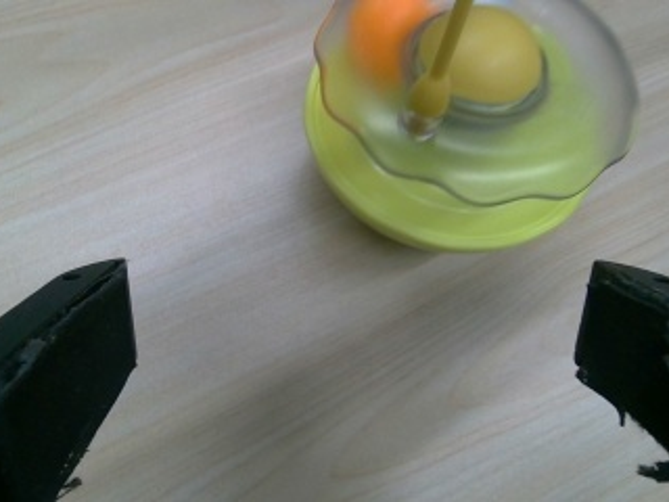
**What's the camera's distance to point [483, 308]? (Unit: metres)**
0.158

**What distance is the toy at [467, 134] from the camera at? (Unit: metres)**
0.108

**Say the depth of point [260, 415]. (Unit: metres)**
0.140

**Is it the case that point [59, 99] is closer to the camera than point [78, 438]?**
no

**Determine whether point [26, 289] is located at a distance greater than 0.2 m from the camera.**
no

